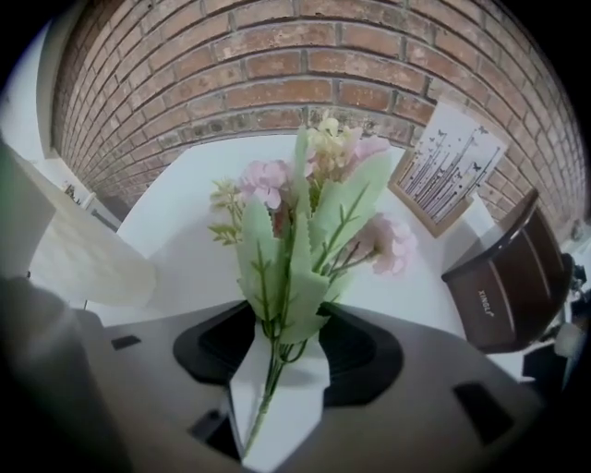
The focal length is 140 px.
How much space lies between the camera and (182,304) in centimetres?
11.0

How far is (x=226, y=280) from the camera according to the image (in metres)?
0.12

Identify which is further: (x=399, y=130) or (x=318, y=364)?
(x=399, y=130)

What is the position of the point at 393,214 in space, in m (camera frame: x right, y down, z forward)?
(0.127, -0.025, 0.146)

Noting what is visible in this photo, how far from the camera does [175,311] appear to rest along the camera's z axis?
10.6cm

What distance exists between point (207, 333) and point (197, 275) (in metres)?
0.10

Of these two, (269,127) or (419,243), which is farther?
(269,127)

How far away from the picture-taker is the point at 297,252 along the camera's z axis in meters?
0.06

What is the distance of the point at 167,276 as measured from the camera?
125mm

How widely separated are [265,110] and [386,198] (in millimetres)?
302

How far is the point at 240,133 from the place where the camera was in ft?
0.98

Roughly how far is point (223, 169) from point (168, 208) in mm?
117

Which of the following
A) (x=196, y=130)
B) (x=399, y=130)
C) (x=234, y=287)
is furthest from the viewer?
(x=196, y=130)

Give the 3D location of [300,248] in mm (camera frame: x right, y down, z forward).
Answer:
(5, 6, 63)

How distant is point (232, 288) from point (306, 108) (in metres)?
0.35

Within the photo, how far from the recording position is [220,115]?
258 millimetres

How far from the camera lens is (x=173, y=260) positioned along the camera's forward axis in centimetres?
13.5
